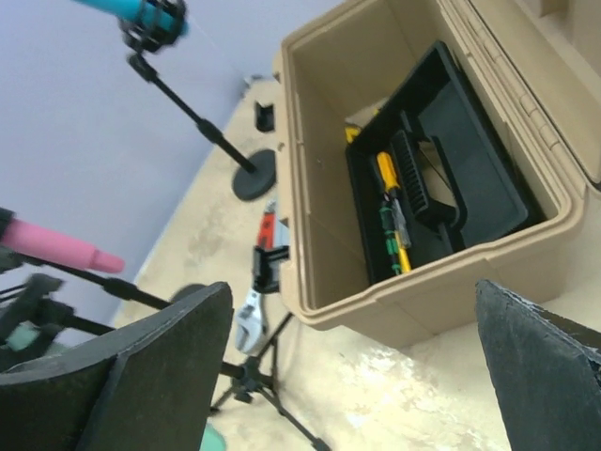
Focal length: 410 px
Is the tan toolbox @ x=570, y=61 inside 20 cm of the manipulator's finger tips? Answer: No.
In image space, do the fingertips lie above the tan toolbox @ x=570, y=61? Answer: No.
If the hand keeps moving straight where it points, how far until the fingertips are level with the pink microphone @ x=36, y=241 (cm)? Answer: Still 20.9 cm.
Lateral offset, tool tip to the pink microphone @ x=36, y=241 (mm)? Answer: My estimate is 342 mm to the left.
